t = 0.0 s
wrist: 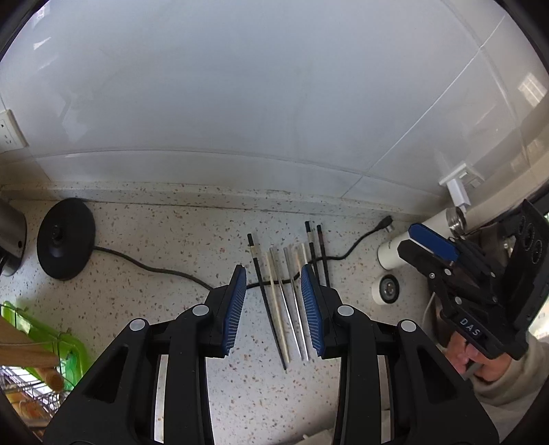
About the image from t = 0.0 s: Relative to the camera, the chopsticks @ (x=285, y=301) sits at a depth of 34.0 centimeters.
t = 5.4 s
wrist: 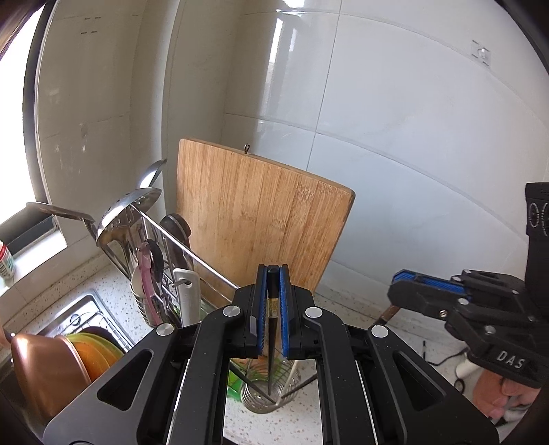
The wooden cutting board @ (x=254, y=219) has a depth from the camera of 23.8 centimeters.
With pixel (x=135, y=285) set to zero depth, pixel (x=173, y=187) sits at 21.9 centimeters.
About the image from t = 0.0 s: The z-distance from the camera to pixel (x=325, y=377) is 29.8 centimeters.
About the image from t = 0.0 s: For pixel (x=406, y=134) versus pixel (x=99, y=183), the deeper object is pixel (x=99, y=183).
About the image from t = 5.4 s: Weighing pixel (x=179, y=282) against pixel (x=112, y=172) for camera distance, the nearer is pixel (x=179, y=282).
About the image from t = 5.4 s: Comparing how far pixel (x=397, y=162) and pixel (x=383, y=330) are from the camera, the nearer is pixel (x=383, y=330).
